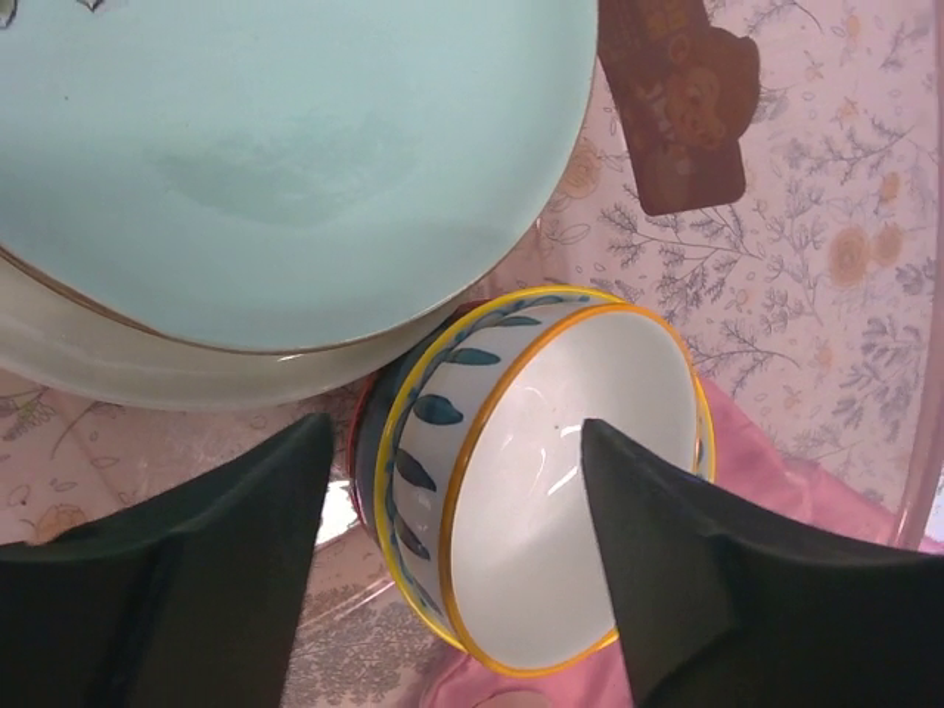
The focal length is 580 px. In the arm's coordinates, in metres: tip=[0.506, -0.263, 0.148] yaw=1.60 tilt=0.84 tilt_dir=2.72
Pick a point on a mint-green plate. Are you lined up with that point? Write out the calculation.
Mint-green plate: at (257, 176)
Spot straight below the gripper: (455, 429)
Offset right in the picture ≈ -0.041 m
Offset up in the picture ≈ 0.066 m
Picture right, in the arm's axes = (cos(yaw), sin(yaw)) = (cos(1.60), sin(1.60)) = (-0.029, 1.000)
Picture up, in the arm's axes = (-sin(yaw), cos(yaw)) = (-1.000, -0.029)
Move = offset right × picture right + offset up × picture up = -0.041 × (-0.029, 1.000) + 0.066 × (-1.000, -0.029) = (-0.065, -0.043) m
Target = tip + move = (0.506, -0.263) + (-0.065, -0.043) = (0.441, -0.306) m
Length of the move = √((-0.065)² + (-0.043)²) = 0.078 m
Lined up (within 0.02 m)? 0.078 ≥ 0.02, so no
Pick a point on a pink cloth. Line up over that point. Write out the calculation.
Pink cloth: at (801, 490)
Spot straight below the gripper: (455, 429)
Offset right in the picture ≈ 0.267 m
Offset up in the picture ≈ -0.089 m
Picture right, in the arm's axes = (cos(yaw), sin(yaw)) = (cos(1.60), sin(1.60)) = (-0.029, 1.000)
Picture up, in the arm's axes = (-sin(yaw), cos(yaw)) = (-1.000, -0.029)
Move = offset right × picture right + offset up × picture up = 0.267 × (-0.029, 1.000) + (-0.089) × (-1.000, -0.029) = (0.081, 0.270) m
Target = tip + move = (0.506, -0.263) + (0.081, 0.270) = (0.587, 0.007) m
Length of the move = √(0.081² + 0.270²) = 0.282 m
Already lined up (within 0.02 m)? 0.282 ≥ 0.02, so no
